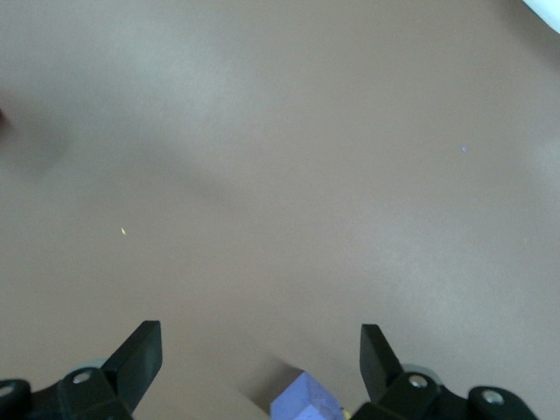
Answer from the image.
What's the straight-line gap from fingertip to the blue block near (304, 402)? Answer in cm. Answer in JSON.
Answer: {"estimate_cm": 23.1}
